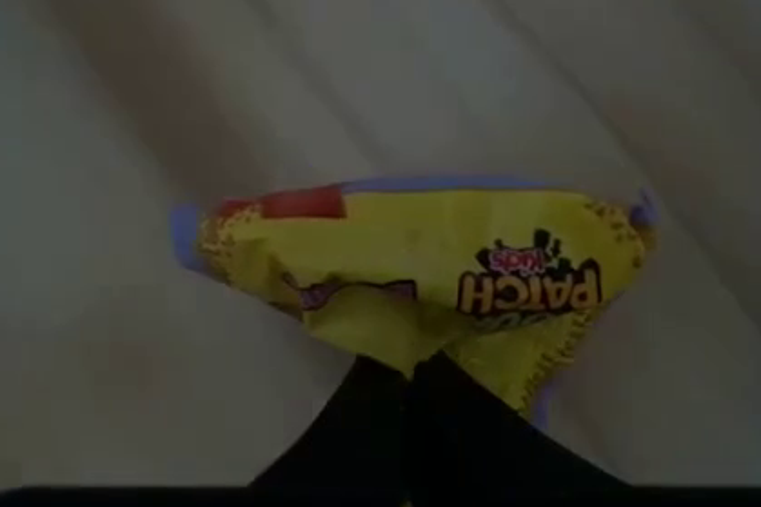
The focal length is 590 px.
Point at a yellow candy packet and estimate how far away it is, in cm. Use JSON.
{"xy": [469, 268], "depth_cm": 9.1}
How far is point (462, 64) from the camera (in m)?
0.115
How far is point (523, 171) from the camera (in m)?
0.114
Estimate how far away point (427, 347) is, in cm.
9.9
